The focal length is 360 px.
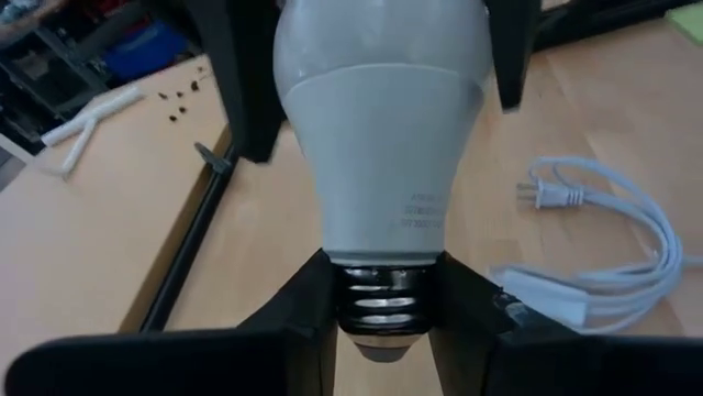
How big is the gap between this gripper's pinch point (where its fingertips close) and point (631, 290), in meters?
0.25

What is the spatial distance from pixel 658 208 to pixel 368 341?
0.31m

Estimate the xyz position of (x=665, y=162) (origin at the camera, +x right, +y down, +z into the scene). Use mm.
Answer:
(272, -34, 308)

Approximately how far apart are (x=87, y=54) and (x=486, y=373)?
12.911 feet

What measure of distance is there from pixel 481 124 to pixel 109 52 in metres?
3.69

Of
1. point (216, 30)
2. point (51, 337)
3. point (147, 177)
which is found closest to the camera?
point (216, 30)

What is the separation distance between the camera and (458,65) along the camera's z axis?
0.08 meters

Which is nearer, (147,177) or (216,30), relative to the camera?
(216,30)

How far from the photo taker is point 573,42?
0.45m

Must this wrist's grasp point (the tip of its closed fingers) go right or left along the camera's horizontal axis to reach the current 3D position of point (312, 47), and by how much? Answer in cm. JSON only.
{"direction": "left", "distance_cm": 1.9}

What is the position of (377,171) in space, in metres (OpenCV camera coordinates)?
(0.005, -0.007, 0.083)

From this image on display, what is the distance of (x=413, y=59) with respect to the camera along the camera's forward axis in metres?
0.07

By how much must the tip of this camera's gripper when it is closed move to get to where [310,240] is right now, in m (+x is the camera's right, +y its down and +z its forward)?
(-0.060, 0.025, 0.296)

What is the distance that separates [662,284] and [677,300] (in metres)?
0.01

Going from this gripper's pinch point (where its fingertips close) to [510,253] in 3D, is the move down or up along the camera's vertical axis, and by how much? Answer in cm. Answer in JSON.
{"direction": "down", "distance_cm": 2.6}

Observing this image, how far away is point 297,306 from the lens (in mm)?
68

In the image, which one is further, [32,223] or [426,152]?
[32,223]

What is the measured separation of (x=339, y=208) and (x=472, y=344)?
4.2 centimetres

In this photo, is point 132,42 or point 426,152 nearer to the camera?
point 426,152

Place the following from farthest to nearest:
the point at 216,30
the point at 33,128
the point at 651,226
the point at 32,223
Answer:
1. the point at 33,128
2. the point at 32,223
3. the point at 651,226
4. the point at 216,30

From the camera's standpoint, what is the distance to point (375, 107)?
7.8 cm

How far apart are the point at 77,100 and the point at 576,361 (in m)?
3.98

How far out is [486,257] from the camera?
31.3 centimetres

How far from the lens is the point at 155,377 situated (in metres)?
0.04

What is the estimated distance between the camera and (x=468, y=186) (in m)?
0.37

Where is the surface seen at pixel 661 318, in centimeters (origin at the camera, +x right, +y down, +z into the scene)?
(20.8, 7.9, 23.8)

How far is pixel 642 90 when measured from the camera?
36.5 centimetres
